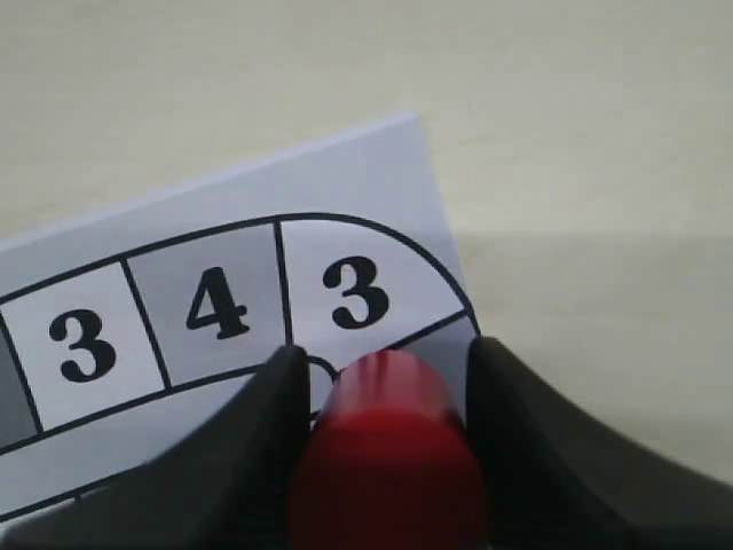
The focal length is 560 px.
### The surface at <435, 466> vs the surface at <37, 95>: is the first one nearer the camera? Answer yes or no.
yes

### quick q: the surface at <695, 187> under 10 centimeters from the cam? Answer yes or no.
no

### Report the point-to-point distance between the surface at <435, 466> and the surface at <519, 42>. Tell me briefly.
About 13.4 centimeters, straight-line.

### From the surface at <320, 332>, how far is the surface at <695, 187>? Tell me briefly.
Estimated: 12.2 centimeters.

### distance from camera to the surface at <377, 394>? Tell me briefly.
10.4 centimeters from the camera.

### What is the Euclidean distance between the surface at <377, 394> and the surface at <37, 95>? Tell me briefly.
Just about 15.5 centimeters.

